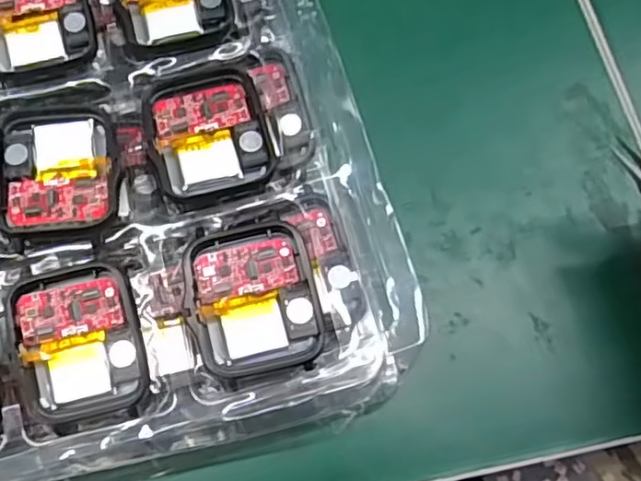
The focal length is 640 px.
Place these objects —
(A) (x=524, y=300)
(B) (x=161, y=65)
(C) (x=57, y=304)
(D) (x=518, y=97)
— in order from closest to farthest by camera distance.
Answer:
(C) (x=57, y=304), (B) (x=161, y=65), (A) (x=524, y=300), (D) (x=518, y=97)

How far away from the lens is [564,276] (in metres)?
0.27

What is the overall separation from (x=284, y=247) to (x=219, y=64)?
0.212 ft

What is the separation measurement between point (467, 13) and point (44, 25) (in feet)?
0.61

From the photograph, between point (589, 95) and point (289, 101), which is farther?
point (589, 95)

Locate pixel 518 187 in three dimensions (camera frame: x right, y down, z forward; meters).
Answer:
(0.080, -0.022, 0.279)

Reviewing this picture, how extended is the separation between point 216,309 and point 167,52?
0.286 feet

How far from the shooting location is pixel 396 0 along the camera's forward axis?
300 millimetres

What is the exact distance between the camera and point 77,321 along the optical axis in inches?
7.00

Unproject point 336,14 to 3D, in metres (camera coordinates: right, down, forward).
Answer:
(0.005, -0.103, 0.295)

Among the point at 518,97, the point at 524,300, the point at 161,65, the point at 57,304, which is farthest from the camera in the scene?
the point at 518,97

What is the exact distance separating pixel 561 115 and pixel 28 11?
21.9 cm

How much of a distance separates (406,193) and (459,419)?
0.09 meters

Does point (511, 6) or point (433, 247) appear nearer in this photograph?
point (433, 247)

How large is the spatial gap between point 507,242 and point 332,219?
97 millimetres

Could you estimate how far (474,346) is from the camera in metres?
0.26

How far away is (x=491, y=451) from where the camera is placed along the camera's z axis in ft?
0.83

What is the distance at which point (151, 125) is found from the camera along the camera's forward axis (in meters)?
0.20

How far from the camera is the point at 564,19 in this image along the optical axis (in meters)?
0.30

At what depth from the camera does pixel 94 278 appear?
18.0cm

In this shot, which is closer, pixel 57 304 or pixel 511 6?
pixel 57 304

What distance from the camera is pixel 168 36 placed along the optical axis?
210 millimetres

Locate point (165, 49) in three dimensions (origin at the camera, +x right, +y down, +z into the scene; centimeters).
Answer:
(-5.2, -6.4, 20.7)
